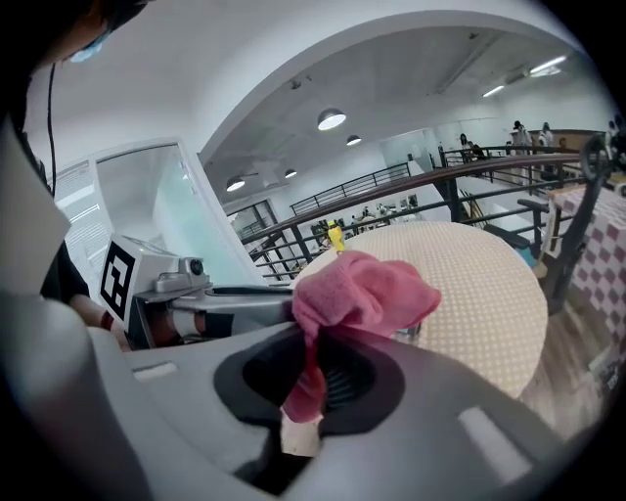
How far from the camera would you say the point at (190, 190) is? 1.30 metres
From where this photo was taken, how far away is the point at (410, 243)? 0.65 metres
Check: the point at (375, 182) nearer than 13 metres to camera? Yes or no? yes
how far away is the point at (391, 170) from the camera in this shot 5.72 metres
